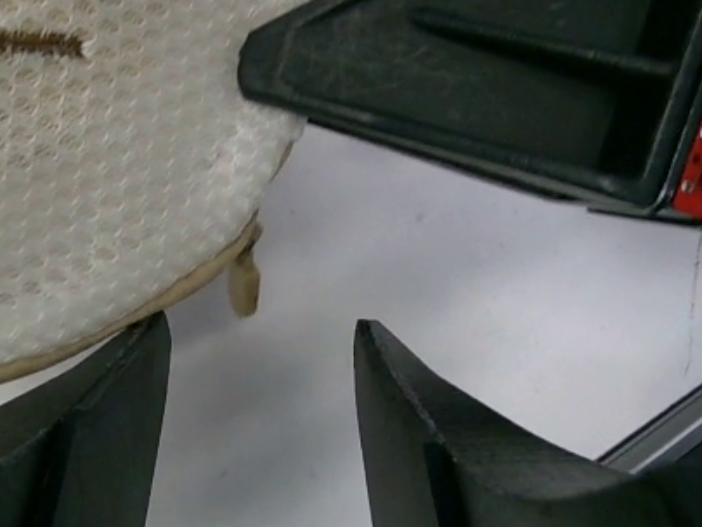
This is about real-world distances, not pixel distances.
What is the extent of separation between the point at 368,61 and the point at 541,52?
3.2 centimetres

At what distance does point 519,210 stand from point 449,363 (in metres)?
0.081

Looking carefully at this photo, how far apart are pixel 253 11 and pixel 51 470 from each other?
3.55 inches

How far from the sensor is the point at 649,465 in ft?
1.112

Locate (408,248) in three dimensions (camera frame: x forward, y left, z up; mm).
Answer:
(292, -24, 6)

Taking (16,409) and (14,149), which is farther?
(14,149)

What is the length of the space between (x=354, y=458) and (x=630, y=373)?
15.8cm

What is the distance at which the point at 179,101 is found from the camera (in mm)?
124

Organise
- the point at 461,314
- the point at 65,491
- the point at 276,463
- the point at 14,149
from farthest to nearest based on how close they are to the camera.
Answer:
the point at 461,314 > the point at 276,463 > the point at 14,149 > the point at 65,491

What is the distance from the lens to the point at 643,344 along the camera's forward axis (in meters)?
0.354

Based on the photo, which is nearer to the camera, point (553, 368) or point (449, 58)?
point (449, 58)

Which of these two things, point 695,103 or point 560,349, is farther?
point 560,349

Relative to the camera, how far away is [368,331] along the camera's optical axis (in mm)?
134

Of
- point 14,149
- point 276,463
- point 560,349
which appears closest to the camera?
point 14,149

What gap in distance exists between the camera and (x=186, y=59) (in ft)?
0.403

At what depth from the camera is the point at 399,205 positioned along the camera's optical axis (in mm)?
293

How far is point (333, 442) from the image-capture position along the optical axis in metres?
0.266

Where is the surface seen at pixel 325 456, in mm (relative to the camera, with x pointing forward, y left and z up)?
(263, 10, -75)

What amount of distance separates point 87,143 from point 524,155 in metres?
0.080

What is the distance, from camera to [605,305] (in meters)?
0.344

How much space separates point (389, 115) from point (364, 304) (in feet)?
0.509

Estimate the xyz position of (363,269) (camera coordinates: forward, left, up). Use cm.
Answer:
(28.1, -0.4, -0.2)

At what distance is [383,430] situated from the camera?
10.6 cm
